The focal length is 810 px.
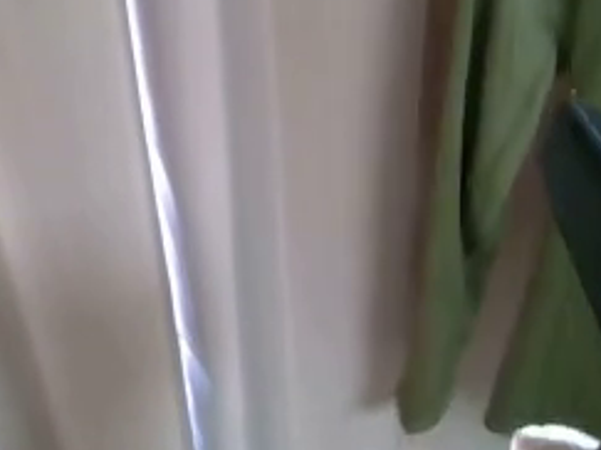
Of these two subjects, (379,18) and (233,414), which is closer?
(379,18)

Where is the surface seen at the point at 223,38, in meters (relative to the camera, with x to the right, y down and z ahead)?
(-0.047, -0.111, 0.465)

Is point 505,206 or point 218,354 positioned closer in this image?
point 505,206

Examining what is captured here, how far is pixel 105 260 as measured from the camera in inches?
22.53

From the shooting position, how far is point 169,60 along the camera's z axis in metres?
0.464

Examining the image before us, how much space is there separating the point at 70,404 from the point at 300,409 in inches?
9.62

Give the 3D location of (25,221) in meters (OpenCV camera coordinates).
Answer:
(-0.198, -0.002, 0.552)

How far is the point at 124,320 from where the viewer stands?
2.018 ft

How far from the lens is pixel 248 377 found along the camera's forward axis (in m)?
0.691

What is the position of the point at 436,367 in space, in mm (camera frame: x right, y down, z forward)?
(95, 103, 611)

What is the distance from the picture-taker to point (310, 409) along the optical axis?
837mm

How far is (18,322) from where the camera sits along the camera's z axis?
2.051 feet

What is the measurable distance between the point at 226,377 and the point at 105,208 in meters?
0.212

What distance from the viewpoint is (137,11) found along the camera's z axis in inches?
17.37

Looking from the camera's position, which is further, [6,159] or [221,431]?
[221,431]

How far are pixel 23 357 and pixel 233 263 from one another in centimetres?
20.9

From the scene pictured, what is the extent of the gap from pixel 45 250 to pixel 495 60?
33.7 centimetres

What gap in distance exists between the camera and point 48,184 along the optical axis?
0.527 metres

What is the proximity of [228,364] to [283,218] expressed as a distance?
0.131 m

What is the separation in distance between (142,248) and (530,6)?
30.0 cm

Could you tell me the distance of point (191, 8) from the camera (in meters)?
0.443
